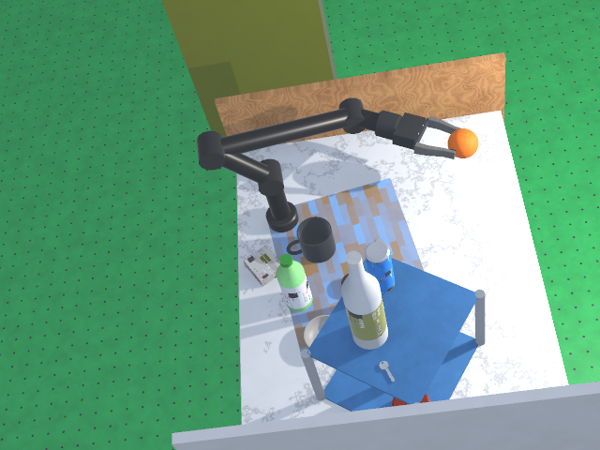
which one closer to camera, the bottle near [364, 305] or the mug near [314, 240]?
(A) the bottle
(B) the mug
(A) the bottle
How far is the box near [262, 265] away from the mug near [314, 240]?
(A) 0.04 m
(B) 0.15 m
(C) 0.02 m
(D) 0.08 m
(B) 0.15 m
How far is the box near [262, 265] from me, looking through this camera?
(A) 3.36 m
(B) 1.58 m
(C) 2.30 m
(C) 2.30 m
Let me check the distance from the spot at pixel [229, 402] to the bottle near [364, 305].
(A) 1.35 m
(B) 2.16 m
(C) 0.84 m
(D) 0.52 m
(A) 1.35 m
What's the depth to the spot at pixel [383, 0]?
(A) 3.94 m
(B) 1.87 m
(A) 3.94 m
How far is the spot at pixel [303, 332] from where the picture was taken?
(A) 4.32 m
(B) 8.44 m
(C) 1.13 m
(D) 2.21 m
(D) 2.21 m
